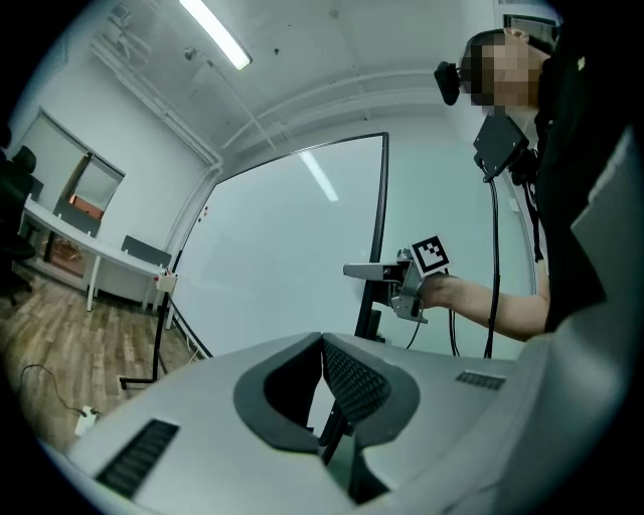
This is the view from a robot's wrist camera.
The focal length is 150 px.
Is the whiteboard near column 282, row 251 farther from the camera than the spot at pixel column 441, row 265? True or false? True
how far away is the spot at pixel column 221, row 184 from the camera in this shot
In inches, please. 37.0
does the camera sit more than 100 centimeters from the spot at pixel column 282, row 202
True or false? False
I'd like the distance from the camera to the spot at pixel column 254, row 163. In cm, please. 237.8
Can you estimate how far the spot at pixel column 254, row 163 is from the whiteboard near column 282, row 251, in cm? 271.6
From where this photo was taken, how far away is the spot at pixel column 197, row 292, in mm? 631
